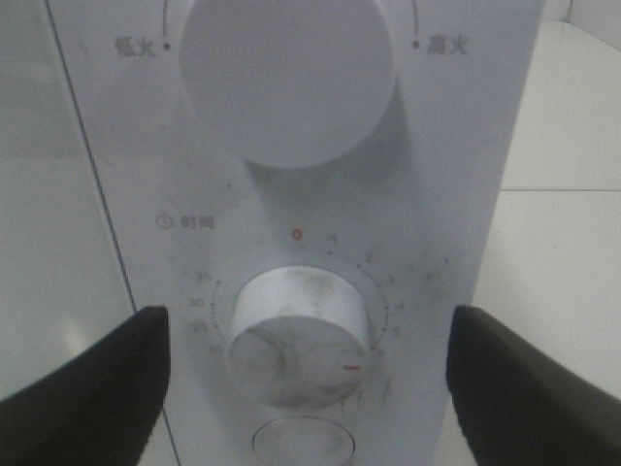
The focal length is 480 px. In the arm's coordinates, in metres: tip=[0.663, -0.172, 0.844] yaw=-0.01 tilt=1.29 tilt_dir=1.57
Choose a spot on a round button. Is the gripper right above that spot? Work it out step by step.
Round button: at (304, 443)
Where the gripper would land: (311, 340)
Error right in the picture ≈ -0.002 m
Error up in the picture ≈ 0.010 m (measured parallel to the ground, though from here the point appears below the landing spot)
Picture right, in the arm's axes = (cos(yaw), sin(yaw)) = (cos(-0.01), sin(-0.01)) = (1.000, -0.010)
Picture up, in the arm's axes = (-sin(yaw), cos(yaw)) = (0.010, 1.000)
Move = error right × picture right + error up × picture up = -0.002 × (1.000, -0.010) + 0.010 × (0.010, 1.000) = (-0.002, 0.010) m
Goal = tip + move = (0.663, -0.172) + (-0.002, 0.010) = (0.661, -0.162) m
Length of the move = √((-0.002)² + 0.010²) = 0.010 m
Lined up (within 0.02 m)? 0.010 < 0.02, so yes
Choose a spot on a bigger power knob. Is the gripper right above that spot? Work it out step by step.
Bigger power knob: at (287, 77)
Where the gripper would land: (311, 340)
Error right in the picture ≈ -0.005 m
Error up in the picture ≈ 0.002 m
Picture right, in the arm's axes = (cos(yaw), sin(yaw)) = (cos(-0.01), sin(-0.01)) = (1.000, -0.010)
Picture up, in the arm's axes = (-sin(yaw), cos(yaw)) = (0.010, 1.000)
Move = error right × picture right + error up × picture up = -0.005 × (1.000, -0.010) + 0.002 × (0.010, 1.000) = (-0.005, 0.002) m
Goal = tip + move = (0.663, -0.172) + (-0.005, 0.002) = (0.658, -0.170) m
Length of the move = √((-0.005)² + 0.002²) = 0.005 m
Lined up (within 0.02 m)? 0.005 < 0.02, so yes
